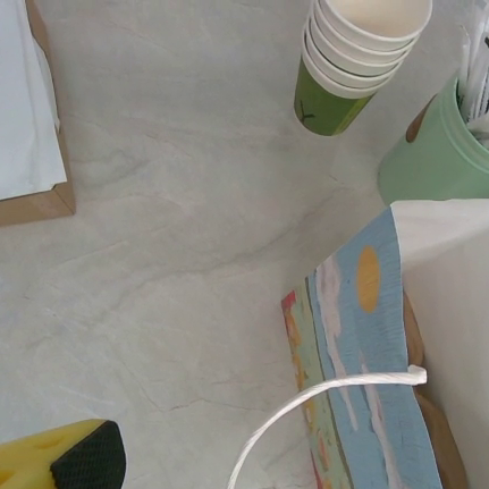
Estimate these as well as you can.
Horizontally, does moving the gripper right lead toward the mint-green cup near column 438, row 163?
=> yes
For a robot that picked up the brown box near column 57, row 203, which way would it carry it to reach the mint-green cup near column 438, row 163, left or right in the frame?
=> right
